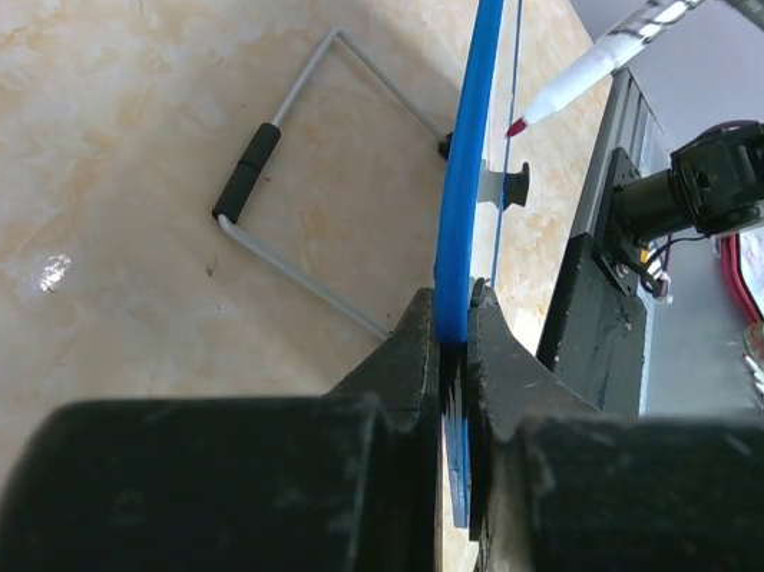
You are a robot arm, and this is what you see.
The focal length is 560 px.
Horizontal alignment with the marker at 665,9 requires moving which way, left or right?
right

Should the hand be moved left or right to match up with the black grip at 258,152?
left

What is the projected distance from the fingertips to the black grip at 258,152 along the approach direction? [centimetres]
10.7

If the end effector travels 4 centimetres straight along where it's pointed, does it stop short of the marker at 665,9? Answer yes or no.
yes

